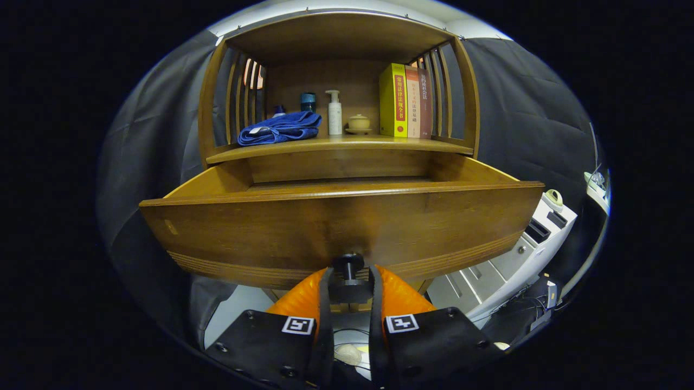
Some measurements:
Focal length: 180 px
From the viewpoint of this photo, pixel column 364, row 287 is 0.11 m away.
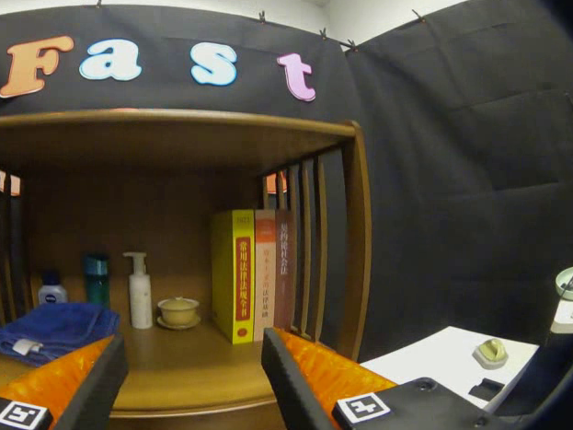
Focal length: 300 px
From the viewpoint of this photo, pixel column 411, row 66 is 1.33 m away.
